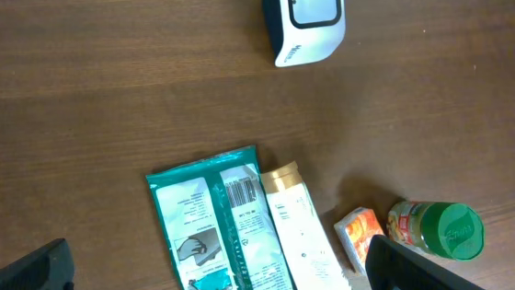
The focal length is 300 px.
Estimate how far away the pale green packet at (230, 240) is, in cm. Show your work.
True size ≈ 12.9 cm
Opposite edges: (171, 258), (273, 229)
Size in pixels = √((273 - 171)² + (258 - 229)²) = 106 px
Depth = focal length · true size / size in pixels = 300 · 12.9 / 106 = 36.5 cm
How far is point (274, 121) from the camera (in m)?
0.415
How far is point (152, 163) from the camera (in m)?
0.372
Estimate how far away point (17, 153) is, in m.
0.342
